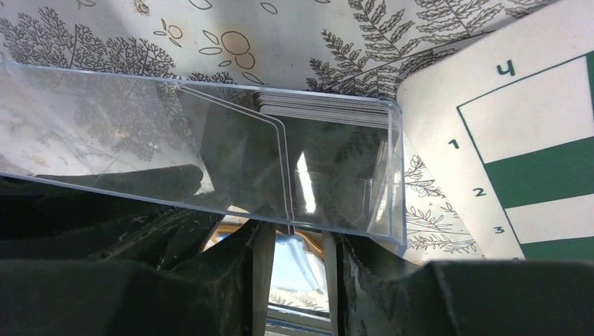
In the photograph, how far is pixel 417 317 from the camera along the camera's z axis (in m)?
0.042

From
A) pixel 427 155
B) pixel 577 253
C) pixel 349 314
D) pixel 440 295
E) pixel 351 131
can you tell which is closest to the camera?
pixel 440 295

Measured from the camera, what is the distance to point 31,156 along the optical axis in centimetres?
21.8

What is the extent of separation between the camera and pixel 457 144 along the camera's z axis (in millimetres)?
127

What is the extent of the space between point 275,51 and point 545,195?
13.7 cm

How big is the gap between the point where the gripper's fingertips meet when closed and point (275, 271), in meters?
0.147

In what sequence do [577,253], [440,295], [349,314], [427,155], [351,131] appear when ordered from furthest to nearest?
[577,253] → [427,155] → [351,131] → [349,314] → [440,295]

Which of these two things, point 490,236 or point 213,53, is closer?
point 213,53

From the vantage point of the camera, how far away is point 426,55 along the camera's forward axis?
0.338 ft

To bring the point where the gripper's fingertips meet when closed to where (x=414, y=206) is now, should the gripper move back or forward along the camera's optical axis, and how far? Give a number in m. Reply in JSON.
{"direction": "forward", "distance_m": 0.019}

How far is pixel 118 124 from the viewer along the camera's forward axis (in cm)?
16.1

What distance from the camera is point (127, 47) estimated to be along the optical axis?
127mm

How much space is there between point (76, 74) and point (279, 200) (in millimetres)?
119

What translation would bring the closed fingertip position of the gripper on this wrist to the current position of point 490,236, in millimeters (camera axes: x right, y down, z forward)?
(110, 19, 23)

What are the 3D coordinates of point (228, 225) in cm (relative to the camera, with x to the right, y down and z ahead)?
(-5.2, 4.0, 22.2)

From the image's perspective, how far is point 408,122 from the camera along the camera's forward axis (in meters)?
0.124

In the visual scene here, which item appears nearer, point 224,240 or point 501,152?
point 224,240

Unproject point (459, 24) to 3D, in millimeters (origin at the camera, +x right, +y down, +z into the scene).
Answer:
(50, -46, 93)

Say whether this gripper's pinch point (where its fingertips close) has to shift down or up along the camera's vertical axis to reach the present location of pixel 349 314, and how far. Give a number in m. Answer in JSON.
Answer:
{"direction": "down", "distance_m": 0.019}

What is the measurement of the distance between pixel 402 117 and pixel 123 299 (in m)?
0.114

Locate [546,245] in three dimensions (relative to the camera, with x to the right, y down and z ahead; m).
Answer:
(0.137, 0.041, 0.167)

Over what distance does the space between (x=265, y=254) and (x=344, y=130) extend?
5.7 centimetres

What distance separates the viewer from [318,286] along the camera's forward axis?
279mm

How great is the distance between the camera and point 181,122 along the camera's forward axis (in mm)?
135

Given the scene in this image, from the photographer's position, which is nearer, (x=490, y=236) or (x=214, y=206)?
(x=214, y=206)

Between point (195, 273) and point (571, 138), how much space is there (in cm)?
13.9

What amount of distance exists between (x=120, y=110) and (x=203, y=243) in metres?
0.081
